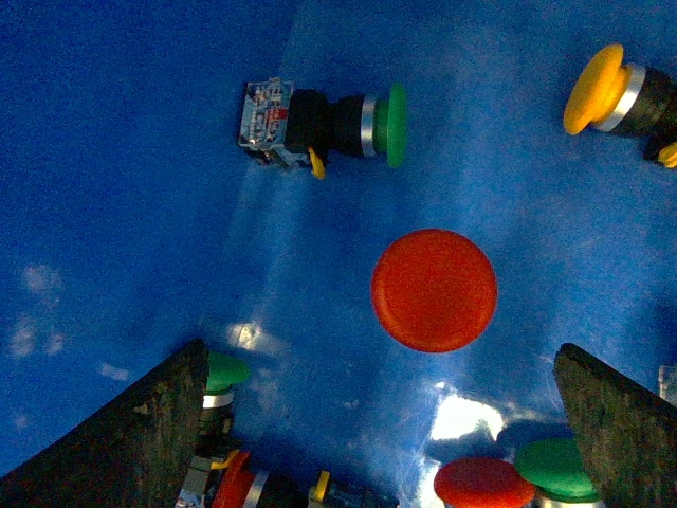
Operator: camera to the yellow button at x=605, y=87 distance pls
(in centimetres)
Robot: 17.5 centimetres.
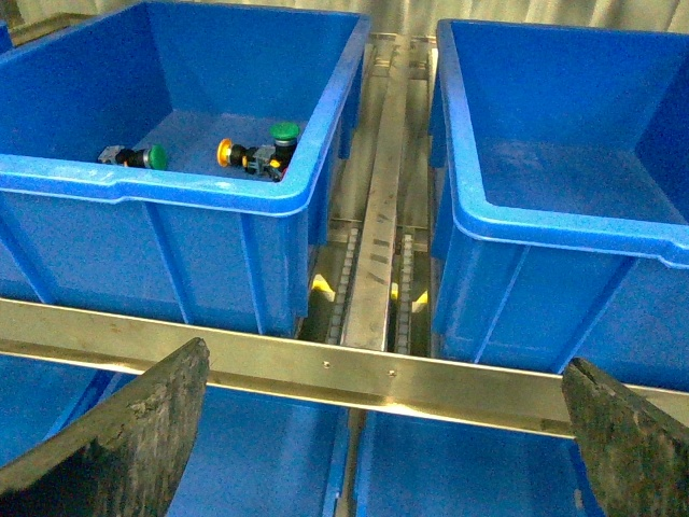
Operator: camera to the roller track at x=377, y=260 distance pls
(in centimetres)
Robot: 42.6 centimetres.
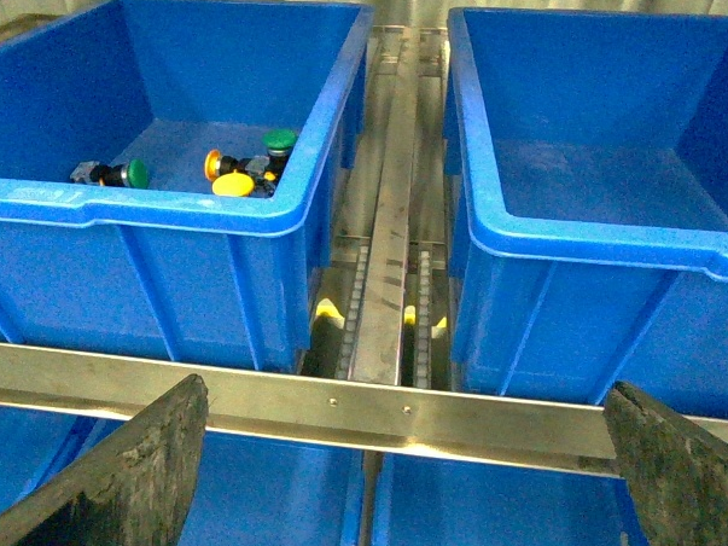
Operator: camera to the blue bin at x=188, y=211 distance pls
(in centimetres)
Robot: 26.5 centimetres.
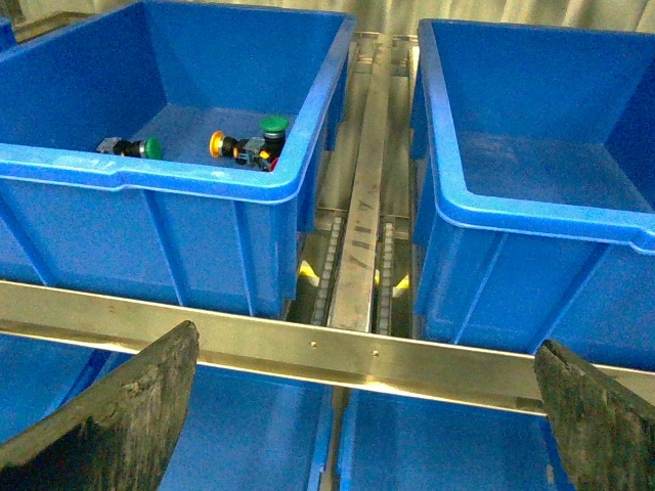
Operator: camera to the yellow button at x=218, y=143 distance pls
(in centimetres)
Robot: 58.8 centimetres.
